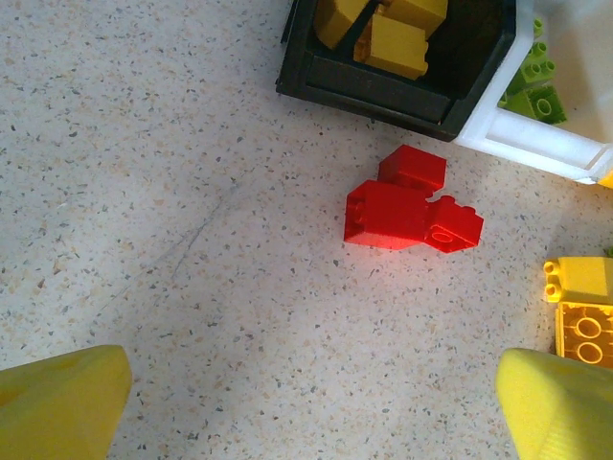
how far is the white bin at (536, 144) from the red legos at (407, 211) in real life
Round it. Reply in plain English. Approximately 0.11 m.
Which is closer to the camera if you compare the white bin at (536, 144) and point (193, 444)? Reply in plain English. Looks like point (193, 444).
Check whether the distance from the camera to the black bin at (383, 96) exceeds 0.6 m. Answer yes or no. no
